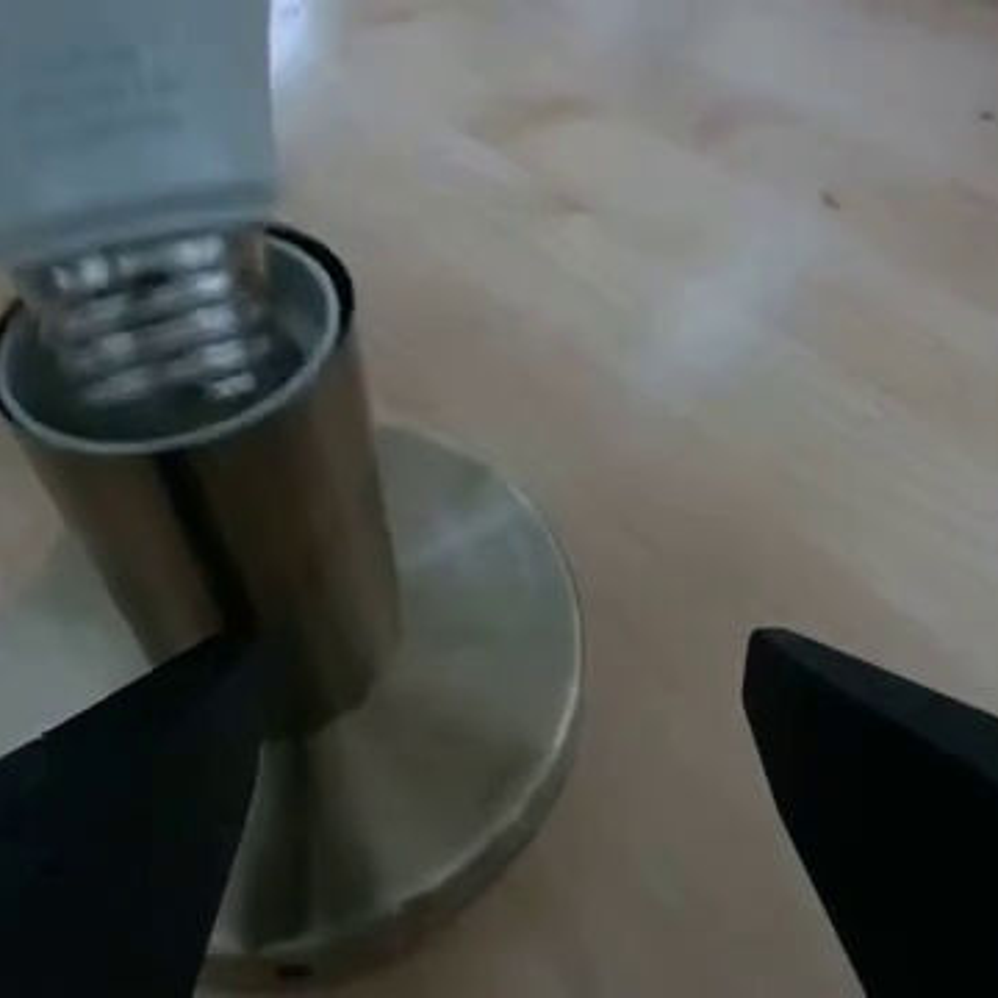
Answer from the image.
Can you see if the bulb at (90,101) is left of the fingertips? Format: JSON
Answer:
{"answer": true}
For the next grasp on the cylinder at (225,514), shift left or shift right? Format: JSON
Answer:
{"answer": "left"}
